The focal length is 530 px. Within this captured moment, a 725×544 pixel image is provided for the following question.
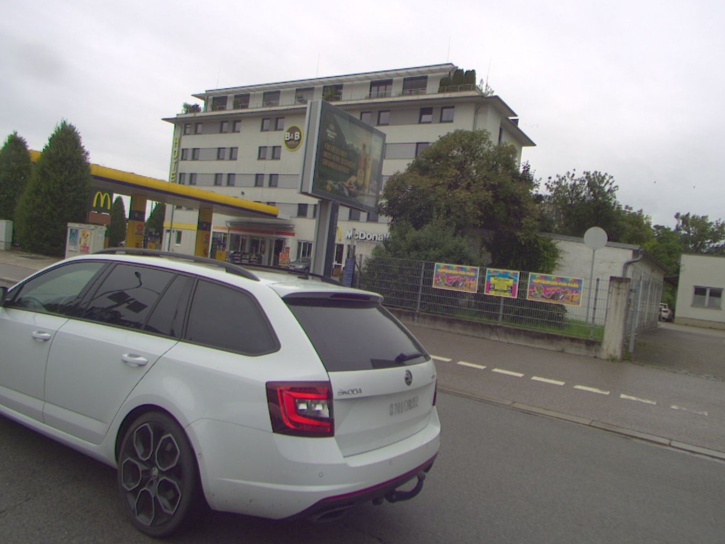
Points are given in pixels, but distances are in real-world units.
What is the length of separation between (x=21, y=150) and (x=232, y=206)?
56.9 feet

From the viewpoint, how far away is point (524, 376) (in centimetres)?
935

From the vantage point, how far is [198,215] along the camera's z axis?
59.4 meters

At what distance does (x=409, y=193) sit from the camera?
16.4 metres

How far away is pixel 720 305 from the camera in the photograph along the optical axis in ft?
127

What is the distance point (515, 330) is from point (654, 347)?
4681mm

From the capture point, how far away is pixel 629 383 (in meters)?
9.26

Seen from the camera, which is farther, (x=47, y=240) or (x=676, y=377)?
(x=47, y=240)

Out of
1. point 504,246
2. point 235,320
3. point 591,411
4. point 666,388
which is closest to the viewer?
point 235,320

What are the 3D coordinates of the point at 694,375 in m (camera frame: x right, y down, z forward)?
(6.51, 1.95, 10.23)

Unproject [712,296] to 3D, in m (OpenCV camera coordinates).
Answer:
(26.15, 1.76, 39.04)

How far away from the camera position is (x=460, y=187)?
1835 cm

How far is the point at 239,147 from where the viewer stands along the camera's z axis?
2221 inches

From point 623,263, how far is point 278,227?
3998 centimetres

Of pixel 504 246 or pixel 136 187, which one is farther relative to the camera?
pixel 136 187

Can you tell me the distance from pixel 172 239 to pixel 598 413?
6008 centimetres

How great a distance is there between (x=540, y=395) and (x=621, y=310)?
13.7 feet

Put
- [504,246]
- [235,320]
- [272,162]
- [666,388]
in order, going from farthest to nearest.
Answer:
[272,162], [504,246], [666,388], [235,320]

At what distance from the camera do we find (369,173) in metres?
18.7

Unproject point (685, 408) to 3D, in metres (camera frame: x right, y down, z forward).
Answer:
(4.93, 2.00, 7.93)

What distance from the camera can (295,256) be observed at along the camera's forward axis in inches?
2022

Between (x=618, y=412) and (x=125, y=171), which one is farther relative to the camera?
(x=125, y=171)

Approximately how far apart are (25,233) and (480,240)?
20.6m
